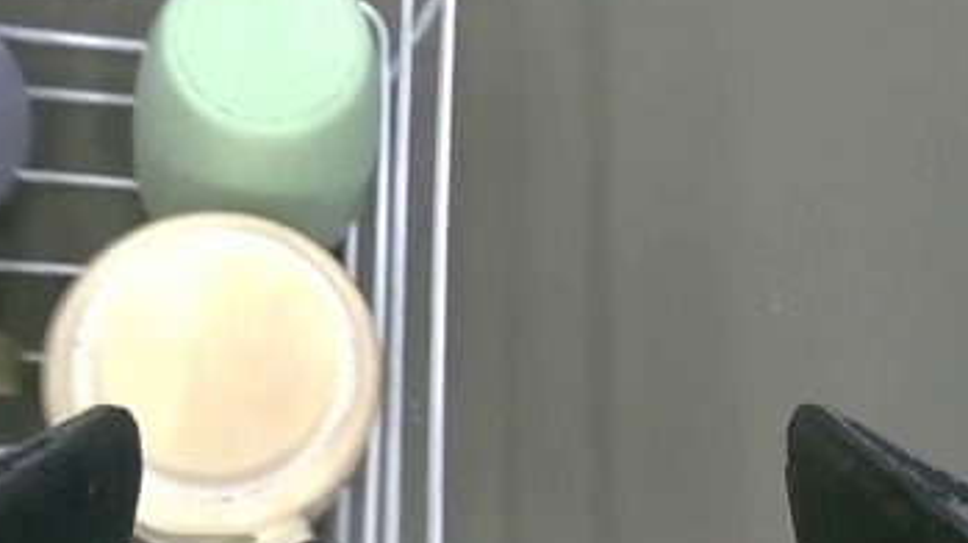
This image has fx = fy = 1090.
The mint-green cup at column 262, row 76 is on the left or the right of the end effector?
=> Left.
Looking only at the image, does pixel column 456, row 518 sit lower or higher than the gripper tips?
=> Lower.
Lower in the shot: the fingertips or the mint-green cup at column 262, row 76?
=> The fingertips.
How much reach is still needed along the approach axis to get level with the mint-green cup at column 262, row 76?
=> About 0.132 meters.
